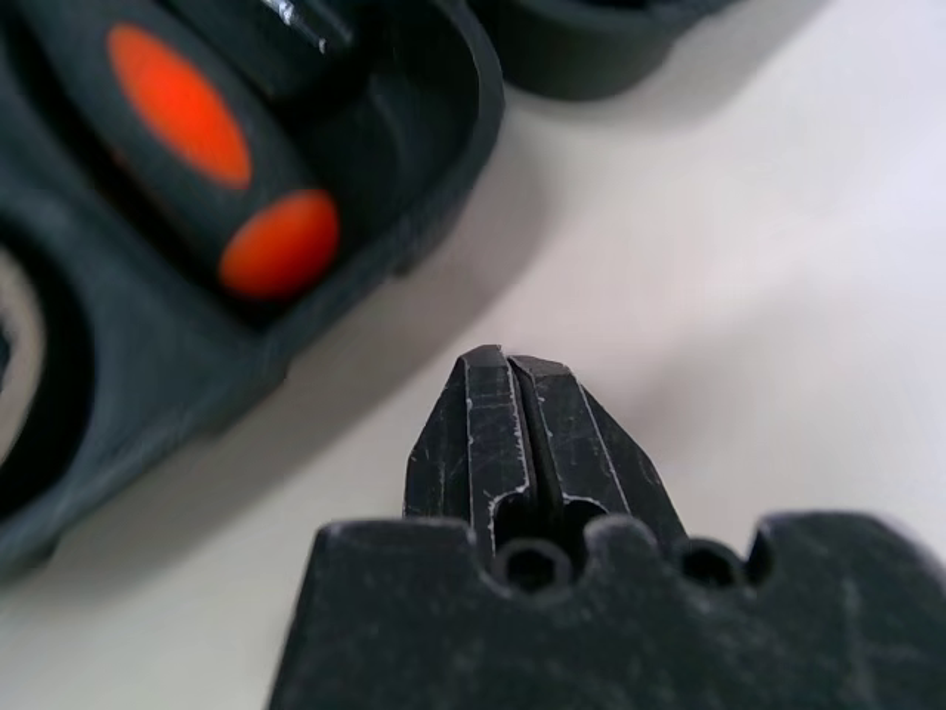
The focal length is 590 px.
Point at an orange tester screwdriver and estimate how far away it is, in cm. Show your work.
Pixel: (169, 110)
Endpoints: (130, 173), (240, 81)
Size in pixels = √((240 - 130)² + (173 - 81)²) = 143 px
True size ≈ 2.4 cm
Depth = focal length × true size / size in pixels = 590 × 2.4 / 143 = 9.9 cm
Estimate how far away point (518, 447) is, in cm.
7.1
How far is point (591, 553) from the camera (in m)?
0.061
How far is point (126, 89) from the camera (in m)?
0.093
